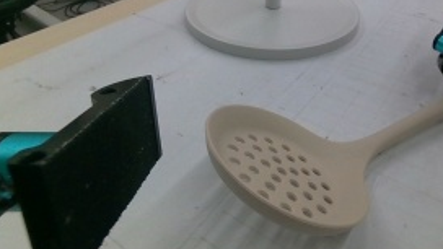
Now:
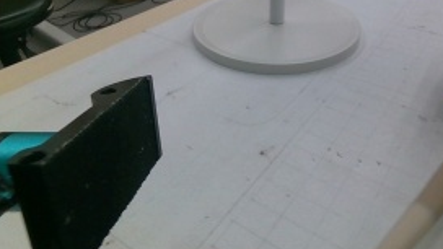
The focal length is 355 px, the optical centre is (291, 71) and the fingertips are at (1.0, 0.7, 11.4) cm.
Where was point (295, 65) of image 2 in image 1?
[292, 51]
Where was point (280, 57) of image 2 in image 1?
[277, 42]
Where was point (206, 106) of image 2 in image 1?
[198, 92]
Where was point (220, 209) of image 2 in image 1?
[211, 199]
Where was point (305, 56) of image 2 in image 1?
[302, 41]
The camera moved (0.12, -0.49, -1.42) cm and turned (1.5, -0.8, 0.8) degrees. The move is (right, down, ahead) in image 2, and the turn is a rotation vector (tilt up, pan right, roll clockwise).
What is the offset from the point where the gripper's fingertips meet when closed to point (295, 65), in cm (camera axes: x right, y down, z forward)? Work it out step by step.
Match in image 1: (292, 51)
Lens distortion: small
Without the rotation = (292, 51) rotated by (-1.5, 0.8, -0.8) degrees = (297, 60)
Disparity in y = 60 − 65 = -5 px, too small to triangulate
Depth by eye ≈ 36.7 cm
Right of the camera = (x − centre x) × depth / focal length = (295 − 291) × 36.7 / 355 = 0.4 cm
Down from the camera = (y − centre y) × depth / focal length = (65 − 71) × 36.7 / 355 = -0.6 cm
From the fingertips = (right, down, depth) − fingertips = (0.4, -0.6, 36.7) − (1.0, 0.7, 11.4) = (-0.6, -1.3, 25.3) cm
Between the fingers? no
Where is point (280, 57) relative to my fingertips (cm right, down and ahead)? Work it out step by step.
Match in image 1: (277, 42)
Lens distortion: small
Without the rotation = (277, 42) rotated by (-1.5, 0.8, -0.8) degrees = (282, 52)
Disparity in y = 52 − 57 = -5 px, too small to triangulate
Depth by eye ≈ 37.6 cm
Right of the camera = (x − centre x) × depth / focal length = (280 − 291) × 37.6 / 355 = -1.2 cm
Down from the camera = (y − centre y) × depth / focal length = (57 − 71) × 37.6 / 355 = -1.5 cm
From the fingertips = (right, down, depth) − fingertips = (-1.2, -1.5, 37.6) − (1.0, 0.7, 11.4) = (-2.2, -2.2, 26.2) cm
Between the fingers? no
